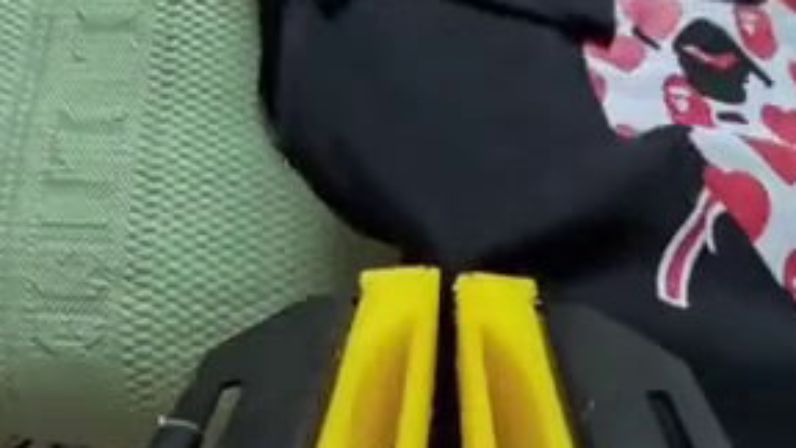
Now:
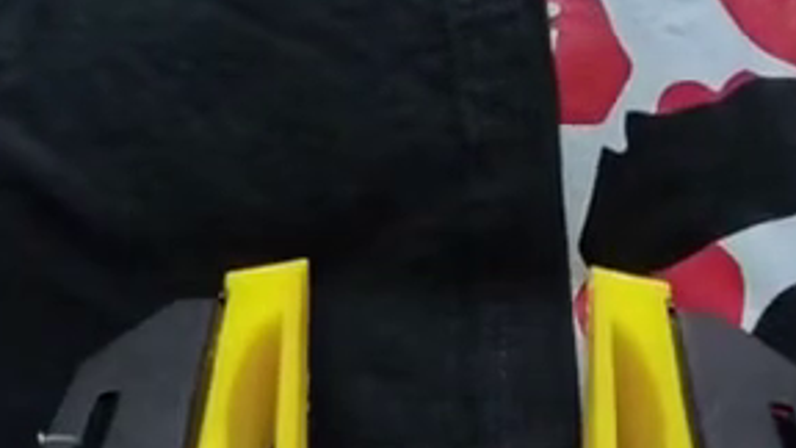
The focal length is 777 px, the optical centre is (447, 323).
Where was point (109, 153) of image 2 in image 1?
out of view
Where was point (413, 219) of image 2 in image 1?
out of view
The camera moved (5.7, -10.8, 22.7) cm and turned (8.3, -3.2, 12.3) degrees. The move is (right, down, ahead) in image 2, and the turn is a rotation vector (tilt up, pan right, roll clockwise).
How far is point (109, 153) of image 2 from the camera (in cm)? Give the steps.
Match in image 1: out of view, so can't triangulate
Depth ≈ 15.7 cm
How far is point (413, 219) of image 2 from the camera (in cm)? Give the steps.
Match in image 1: out of view, so can't triangulate
Depth ≈ 15.6 cm
